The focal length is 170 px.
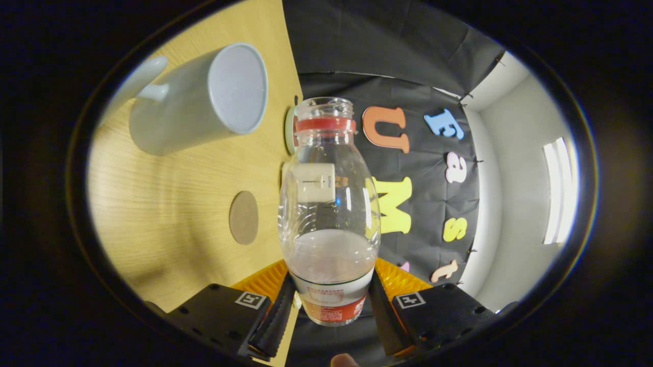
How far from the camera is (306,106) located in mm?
88

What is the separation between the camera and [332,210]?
87 mm

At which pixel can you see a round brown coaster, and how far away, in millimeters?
[244,218], 242 millimeters

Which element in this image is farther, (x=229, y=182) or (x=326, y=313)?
(x=229, y=182)

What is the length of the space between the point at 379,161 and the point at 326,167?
0.828 meters

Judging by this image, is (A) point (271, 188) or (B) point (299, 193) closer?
(B) point (299, 193)

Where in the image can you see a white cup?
(204,97)

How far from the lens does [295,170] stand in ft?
0.302

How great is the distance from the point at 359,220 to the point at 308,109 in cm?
8.0

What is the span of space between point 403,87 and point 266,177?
117.4 cm

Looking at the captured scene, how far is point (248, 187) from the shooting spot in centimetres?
26.3

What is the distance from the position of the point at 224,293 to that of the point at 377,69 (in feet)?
4.151

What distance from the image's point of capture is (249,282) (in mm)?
87

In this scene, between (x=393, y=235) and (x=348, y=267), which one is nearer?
(x=348, y=267)

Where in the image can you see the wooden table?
[168, 204]

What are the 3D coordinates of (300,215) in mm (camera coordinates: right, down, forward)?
(-17, 16, 90)

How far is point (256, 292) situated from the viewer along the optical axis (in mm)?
77

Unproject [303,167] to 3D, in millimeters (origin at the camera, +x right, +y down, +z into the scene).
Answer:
(-15, -14, 90)

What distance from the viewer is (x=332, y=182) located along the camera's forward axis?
8.7 cm

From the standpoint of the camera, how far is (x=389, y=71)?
2.598 feet
